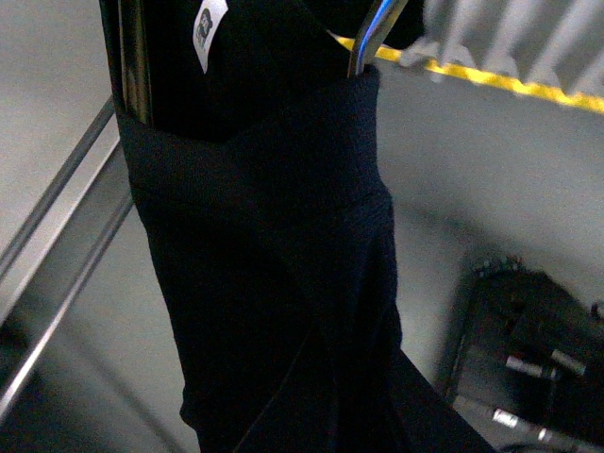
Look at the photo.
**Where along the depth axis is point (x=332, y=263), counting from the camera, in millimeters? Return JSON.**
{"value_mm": 67}

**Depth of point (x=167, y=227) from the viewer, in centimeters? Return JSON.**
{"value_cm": 12}

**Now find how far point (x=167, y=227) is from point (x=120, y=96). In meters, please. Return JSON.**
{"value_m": 0.06}

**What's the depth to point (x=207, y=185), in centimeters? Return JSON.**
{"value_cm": 10}

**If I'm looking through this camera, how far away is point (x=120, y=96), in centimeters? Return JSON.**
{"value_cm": 14}

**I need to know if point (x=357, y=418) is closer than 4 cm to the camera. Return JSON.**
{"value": false}

